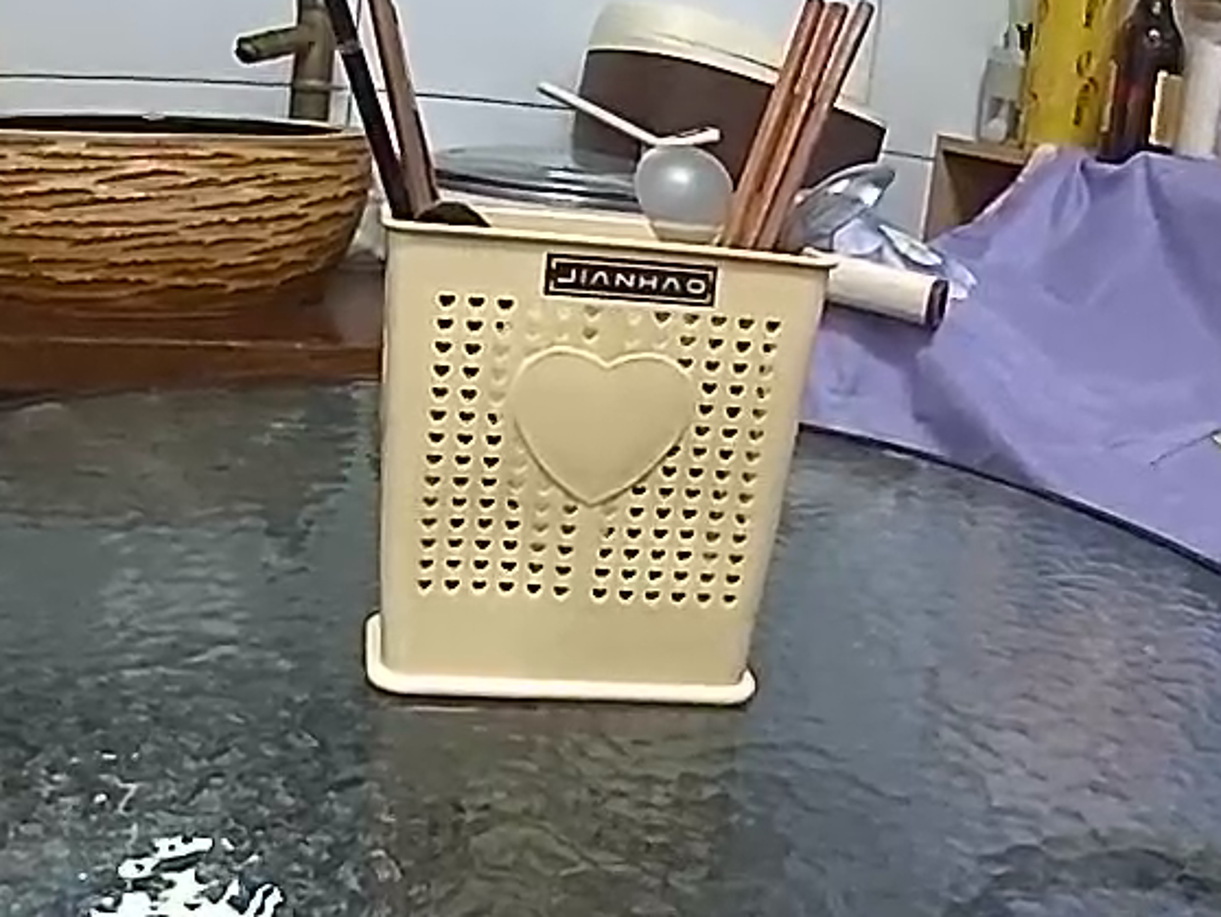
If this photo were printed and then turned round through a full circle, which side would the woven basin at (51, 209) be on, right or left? left
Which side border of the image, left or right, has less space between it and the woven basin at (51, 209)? left
